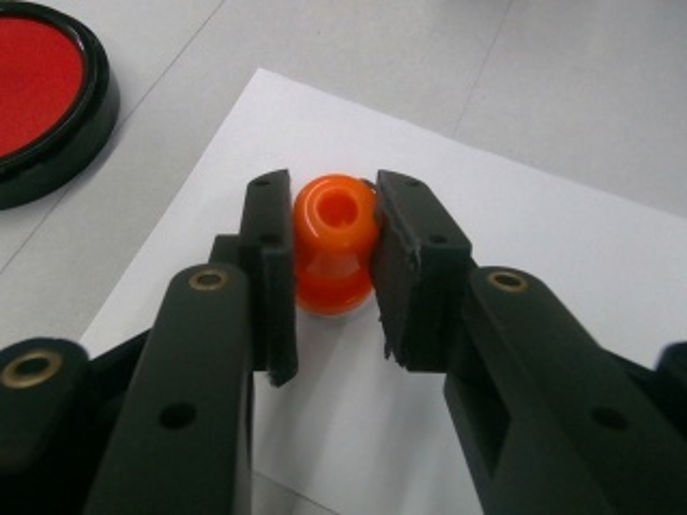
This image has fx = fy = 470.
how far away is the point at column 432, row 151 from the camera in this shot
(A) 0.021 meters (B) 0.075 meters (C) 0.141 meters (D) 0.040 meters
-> C
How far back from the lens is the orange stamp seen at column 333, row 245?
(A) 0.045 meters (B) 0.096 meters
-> B
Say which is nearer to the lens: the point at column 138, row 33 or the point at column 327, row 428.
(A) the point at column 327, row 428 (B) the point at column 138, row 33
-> A
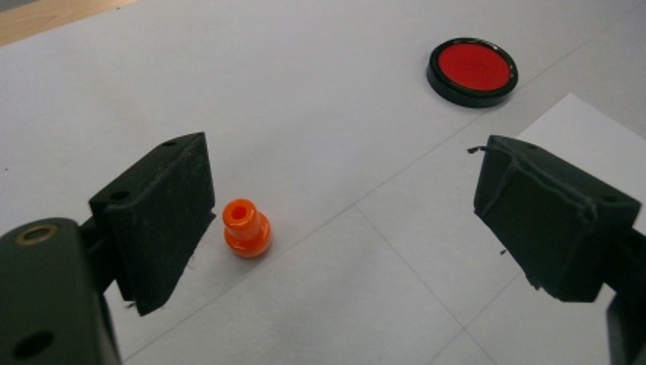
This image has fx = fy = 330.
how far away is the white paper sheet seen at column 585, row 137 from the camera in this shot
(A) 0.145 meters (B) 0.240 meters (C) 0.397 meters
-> B
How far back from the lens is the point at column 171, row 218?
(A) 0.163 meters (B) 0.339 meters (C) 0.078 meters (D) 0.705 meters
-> C
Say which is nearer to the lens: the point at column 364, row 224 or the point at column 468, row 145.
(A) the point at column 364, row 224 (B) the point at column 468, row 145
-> A
